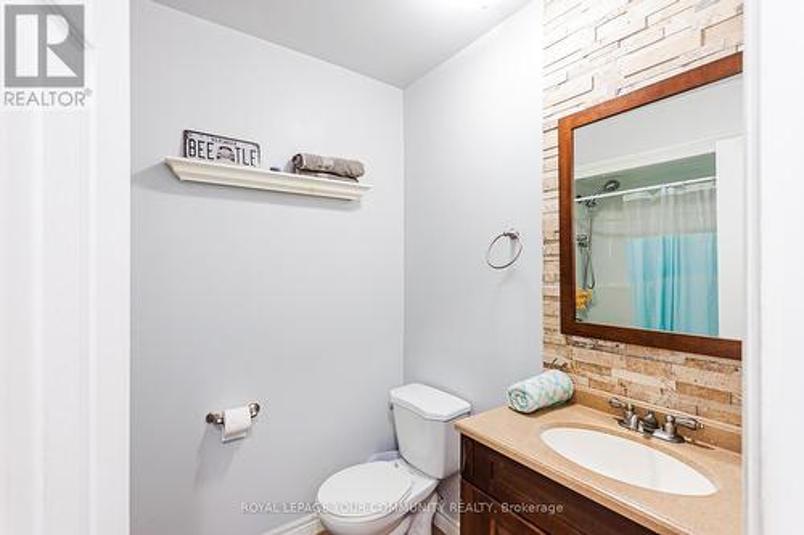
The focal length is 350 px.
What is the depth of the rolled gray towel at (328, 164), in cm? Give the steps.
Edge pixels: (290, 161), (365, 170)
Real size: about 39.3 cm
Size in pixels = sqrt((365 - 290)^2 + (170 - 161)^2) = 76 px
Depth = focal length * real size / size in pixels = 350 * 39.3 / 76 = 181.0 cm
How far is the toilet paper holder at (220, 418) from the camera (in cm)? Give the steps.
Edge pixels: (205, 421), (260, 408)
Real size: about 25.9 cm
Size in pixels = sqrt((260 - 205)^2 + (421 - 408)^2) = 57 px
Depth = focal length * real size / size in pixels = 350 * 25.9 / 57 = 159.0 cm
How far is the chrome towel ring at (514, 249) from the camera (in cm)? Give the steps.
Edge pixels: (503, 231), (503, 269)
Real size: about 17.7 cm
Size in pixels = 269 - 231 = 38 px
Depth = focal length * real size / size in pixels = 350 * 17.7 / 38 = 163.0 cm
